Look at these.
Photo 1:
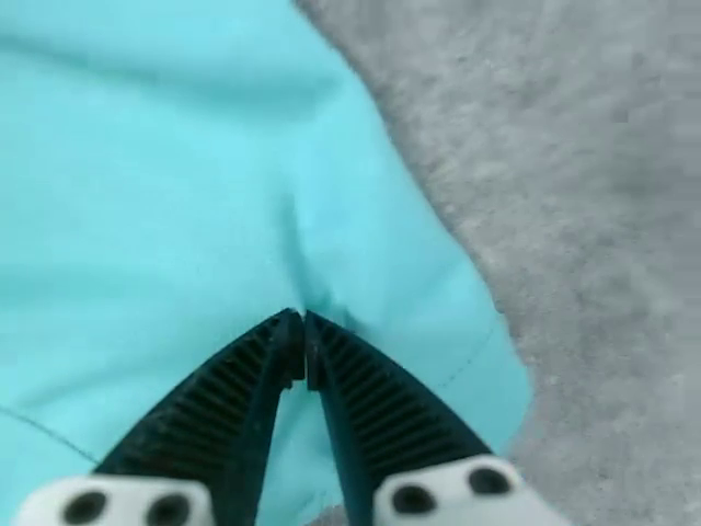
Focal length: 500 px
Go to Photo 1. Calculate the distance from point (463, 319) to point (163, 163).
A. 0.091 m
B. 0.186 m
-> A.
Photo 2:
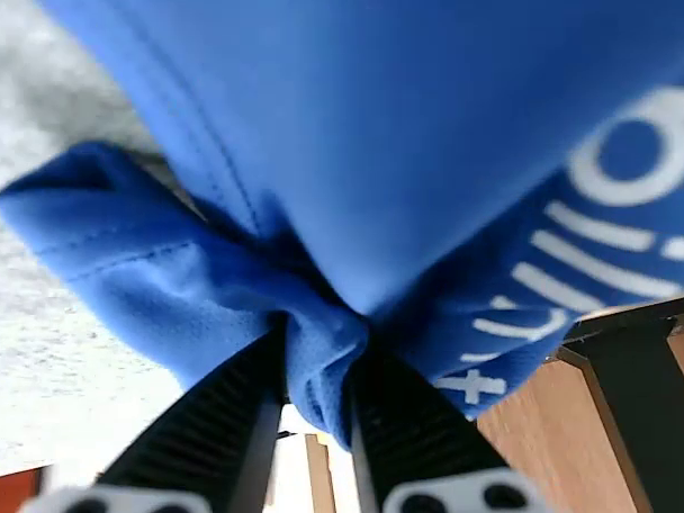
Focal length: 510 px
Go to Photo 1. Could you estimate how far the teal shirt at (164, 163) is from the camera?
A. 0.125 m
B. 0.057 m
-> A.
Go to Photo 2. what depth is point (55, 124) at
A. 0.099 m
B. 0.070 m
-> A.
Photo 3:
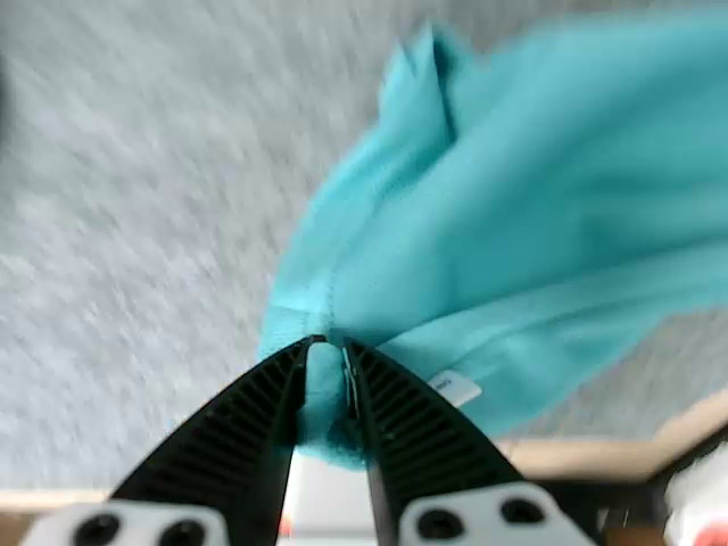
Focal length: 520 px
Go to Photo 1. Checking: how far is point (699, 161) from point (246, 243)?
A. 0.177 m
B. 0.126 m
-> B.
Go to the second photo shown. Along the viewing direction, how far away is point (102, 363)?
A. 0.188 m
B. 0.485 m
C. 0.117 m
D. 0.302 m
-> A.
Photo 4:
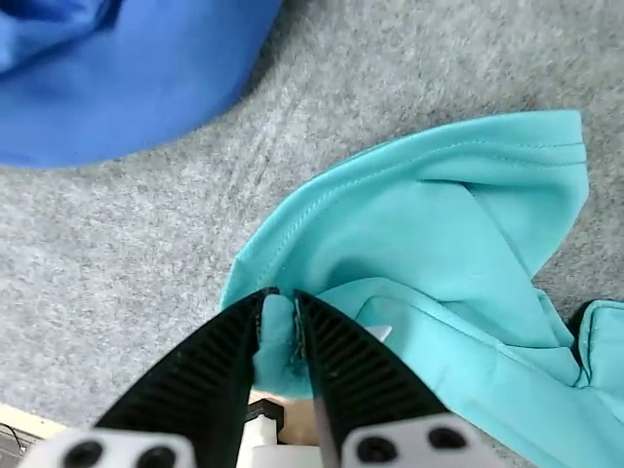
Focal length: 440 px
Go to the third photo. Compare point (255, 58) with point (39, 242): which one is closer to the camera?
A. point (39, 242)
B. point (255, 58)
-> B.
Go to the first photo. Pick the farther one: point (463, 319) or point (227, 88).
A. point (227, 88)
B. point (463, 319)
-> B.
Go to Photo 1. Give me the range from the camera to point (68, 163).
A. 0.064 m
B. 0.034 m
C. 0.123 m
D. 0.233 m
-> C.
